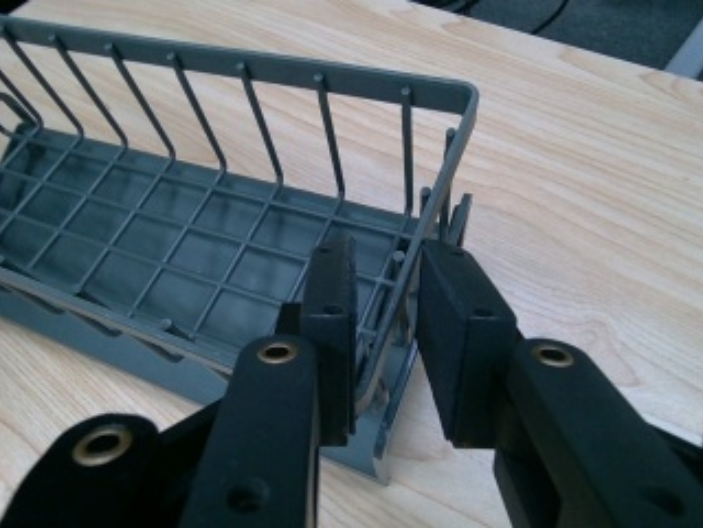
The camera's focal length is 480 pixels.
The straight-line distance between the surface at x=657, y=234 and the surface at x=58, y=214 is twenty-eight centimetres.
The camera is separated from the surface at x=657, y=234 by twenty-one centimetres.
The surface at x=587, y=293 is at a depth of twenty centimetres.
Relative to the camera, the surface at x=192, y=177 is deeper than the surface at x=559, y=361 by fifteen centimetres.
